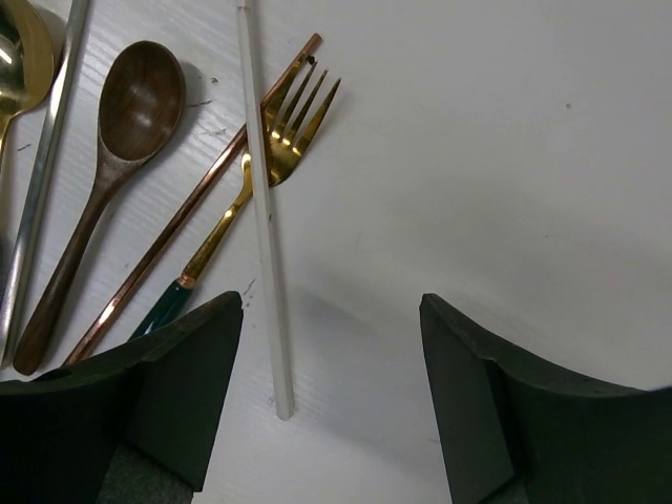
[request] If this picture were rotated 90 degrees counterclockwise, which of the copper chopstick at (116, 307) or the gold fork at (288, 147) would be further left?
[reply] the gold fork
[request] If a person looks straight into the lens, is the copper chopstick at (116, 307) on their left side relative to the gold fork at (288, 147)?
[reply] no
[request] Would the copper chopstick at (116, 307) sit on the left once the photo is rotated through 180 degrees?
[reply] no
[request] Suppose the gold fork at (288, 147) is to be moved into the gold spoon at (26, 49)'s column of the photo. Is the needed shift toward the right?
[reply] no
[request] In the camera image, does the gold spoon at (26, 49) fail to be on the gripper's right?
[reply] yes
